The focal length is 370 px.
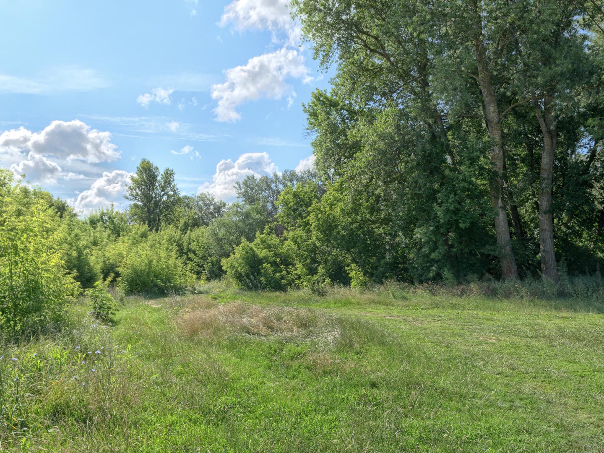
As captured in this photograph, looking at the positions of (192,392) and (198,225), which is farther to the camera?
(198,225)

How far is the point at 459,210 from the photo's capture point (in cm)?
1647

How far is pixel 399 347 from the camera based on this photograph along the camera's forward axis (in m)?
7.01

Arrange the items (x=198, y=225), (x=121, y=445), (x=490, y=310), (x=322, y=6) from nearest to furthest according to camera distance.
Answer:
(x=121, y=445)
(x=490, y=310)
(x=322, y=6)
(x=198, y=225)

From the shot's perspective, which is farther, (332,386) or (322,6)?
(322,6)

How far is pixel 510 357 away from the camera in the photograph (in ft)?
22.0

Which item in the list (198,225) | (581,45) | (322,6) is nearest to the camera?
(581,45)

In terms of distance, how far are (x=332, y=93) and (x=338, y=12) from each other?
576 cm

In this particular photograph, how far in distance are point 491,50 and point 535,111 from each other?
379 centimetres

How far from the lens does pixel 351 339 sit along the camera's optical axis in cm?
733

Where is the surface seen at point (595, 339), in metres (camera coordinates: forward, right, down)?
(7.72, 5.98, 2.30)

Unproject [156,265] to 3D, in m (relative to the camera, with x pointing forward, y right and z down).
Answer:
(21.03, -8.49, 2.26)

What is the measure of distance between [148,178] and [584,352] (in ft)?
160

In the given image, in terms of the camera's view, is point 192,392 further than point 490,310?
No

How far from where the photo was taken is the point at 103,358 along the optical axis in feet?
17.7

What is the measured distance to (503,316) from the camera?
1050 centimetres

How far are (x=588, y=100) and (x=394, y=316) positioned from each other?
1306 centimetres

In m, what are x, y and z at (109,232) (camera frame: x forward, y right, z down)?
(33.16, -17.73, 0.56)

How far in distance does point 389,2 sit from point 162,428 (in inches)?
784

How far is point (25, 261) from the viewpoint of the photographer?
686 cm

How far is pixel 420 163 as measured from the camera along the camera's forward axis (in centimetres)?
1778

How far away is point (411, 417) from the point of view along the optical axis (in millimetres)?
4374

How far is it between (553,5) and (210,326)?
675 inches
